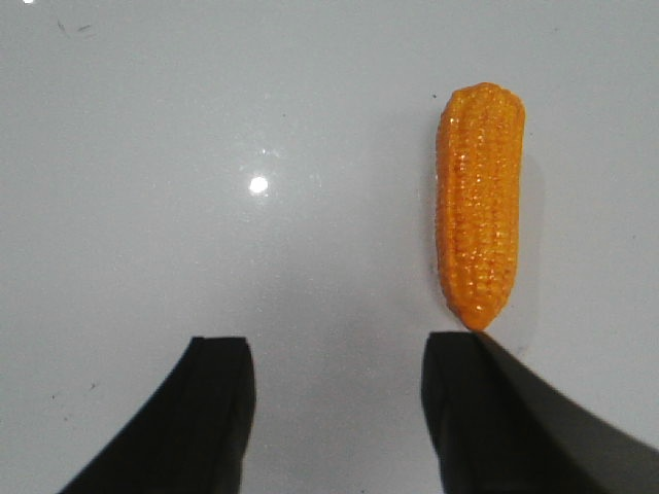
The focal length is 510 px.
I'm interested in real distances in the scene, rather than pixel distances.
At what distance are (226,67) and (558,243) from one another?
25.2 cm

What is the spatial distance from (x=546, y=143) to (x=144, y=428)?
293 millimetres

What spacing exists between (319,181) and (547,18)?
0.636 ft

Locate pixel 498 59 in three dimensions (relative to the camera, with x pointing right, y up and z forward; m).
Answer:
(0.115, 0.117, 0.340)

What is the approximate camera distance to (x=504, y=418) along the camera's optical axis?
8.6cm

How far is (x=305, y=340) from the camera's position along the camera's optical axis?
28.1 centimetres

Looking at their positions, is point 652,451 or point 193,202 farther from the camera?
point 193,202

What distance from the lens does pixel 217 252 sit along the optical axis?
12.19 inches

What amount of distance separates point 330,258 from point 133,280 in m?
0.121

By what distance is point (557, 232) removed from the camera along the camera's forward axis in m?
0.287

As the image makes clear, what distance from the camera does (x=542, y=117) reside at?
12.50 inches

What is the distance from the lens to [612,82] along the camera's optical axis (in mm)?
321

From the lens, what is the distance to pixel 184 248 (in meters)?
0.313

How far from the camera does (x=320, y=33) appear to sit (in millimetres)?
370

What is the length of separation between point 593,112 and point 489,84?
0.081m

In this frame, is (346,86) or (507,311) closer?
(507,311)

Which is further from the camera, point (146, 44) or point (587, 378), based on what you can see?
point (146, 44)

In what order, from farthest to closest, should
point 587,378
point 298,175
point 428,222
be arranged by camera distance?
1. point 298,175
2. point 428,222
3. point 587,378

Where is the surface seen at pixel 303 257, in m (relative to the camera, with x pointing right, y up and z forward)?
(-0.014, -0.013, 0.301)

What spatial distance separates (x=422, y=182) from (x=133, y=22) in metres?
0.265

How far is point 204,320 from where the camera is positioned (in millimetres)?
293

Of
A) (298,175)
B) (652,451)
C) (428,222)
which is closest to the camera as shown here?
(652,451)

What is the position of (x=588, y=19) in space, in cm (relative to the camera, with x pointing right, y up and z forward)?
(17.6, 14.5, 34.3)
